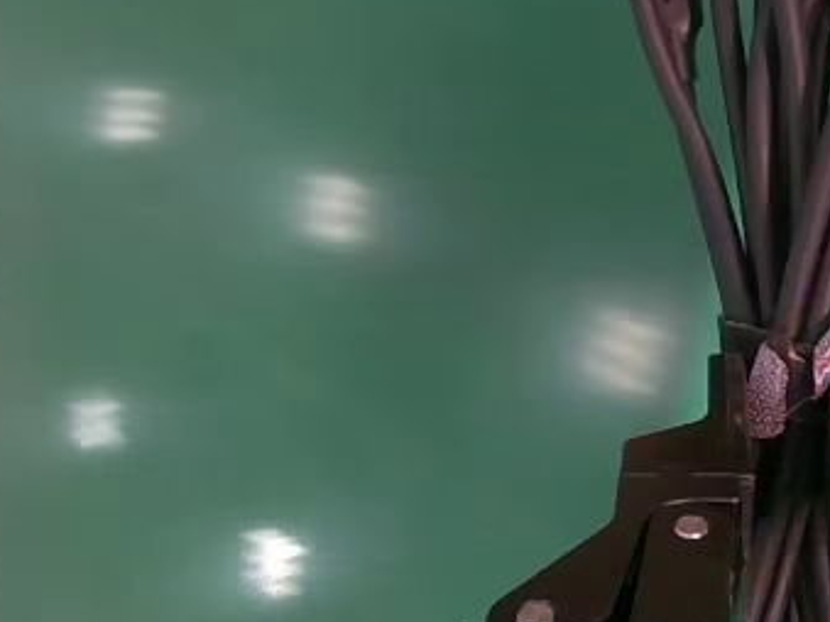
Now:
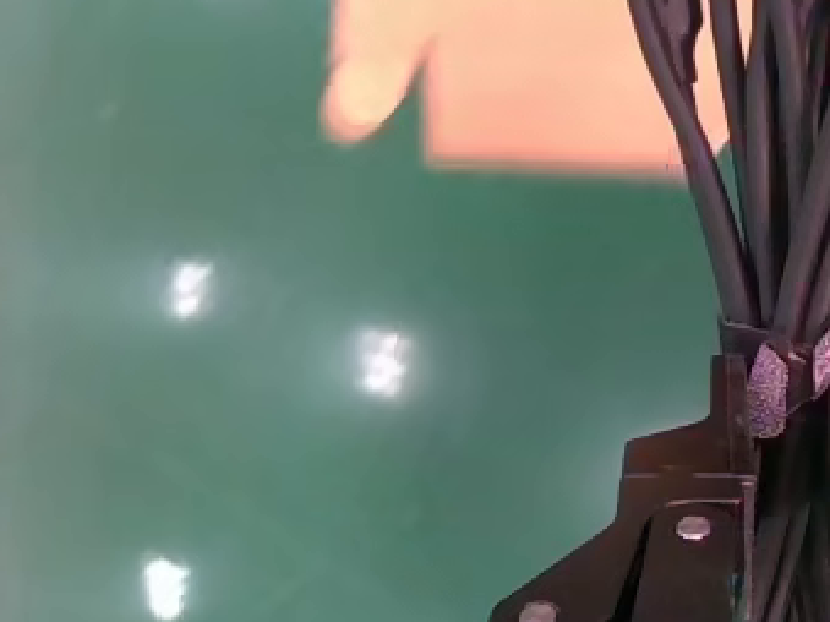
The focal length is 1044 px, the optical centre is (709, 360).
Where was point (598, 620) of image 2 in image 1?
on the gripper
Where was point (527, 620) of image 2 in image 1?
on the gripper
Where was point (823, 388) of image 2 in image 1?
on the gripper
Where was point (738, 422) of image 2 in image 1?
on the gripper
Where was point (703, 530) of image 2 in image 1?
on the gripper
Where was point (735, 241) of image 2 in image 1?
on the gripper
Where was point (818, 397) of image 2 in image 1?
on the gripper
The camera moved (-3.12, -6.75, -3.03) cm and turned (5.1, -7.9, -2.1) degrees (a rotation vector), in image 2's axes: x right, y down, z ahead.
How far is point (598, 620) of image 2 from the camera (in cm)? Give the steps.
Same point in image 1: it moves with the camera, so can't triangulate
Depth ≈ 10.5 cm
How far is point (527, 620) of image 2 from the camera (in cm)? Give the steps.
Same point in image 1: it moves with the camera, so can't triangulate
Depth ≈ 10.5 cm
